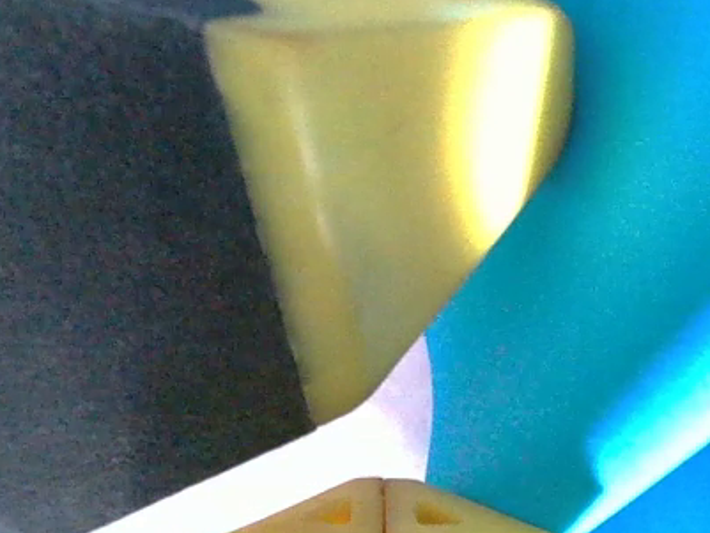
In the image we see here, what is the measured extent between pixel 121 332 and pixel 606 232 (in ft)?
0.155

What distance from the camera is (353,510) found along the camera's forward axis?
0.081m

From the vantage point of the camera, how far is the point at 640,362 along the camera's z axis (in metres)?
0.071

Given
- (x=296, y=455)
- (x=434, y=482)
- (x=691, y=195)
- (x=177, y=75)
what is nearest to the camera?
(x=177, y=75)

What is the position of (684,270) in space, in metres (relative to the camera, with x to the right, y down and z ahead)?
(0.032, 0.000, 0.066)

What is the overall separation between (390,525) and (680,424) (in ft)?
0.108

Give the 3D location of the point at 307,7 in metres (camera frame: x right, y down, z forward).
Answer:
(-0.003, -0.016, 0.043)

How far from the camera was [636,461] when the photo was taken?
0.247 feet

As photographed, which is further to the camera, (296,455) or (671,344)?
(296,455)

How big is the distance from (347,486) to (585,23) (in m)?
0.060

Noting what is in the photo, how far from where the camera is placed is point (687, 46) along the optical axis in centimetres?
6.0

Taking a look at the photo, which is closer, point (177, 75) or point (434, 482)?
point (177, 75)

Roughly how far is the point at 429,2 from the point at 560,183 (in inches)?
1.12

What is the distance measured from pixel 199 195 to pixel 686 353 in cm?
5.1

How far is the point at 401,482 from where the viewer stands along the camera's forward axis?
0.088 m

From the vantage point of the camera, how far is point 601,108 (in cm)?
6.7

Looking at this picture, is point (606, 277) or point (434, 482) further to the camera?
point (434, 482)

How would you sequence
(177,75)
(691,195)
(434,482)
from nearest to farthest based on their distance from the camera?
(177,75) < (691,195) < (434,482)

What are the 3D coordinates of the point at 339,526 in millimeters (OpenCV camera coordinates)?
(-2, 29, 77)

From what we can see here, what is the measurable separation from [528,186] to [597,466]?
3.4 cm

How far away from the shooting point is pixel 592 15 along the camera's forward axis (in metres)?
0.064

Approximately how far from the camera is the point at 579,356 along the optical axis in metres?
0.075

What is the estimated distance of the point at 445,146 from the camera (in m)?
0.054
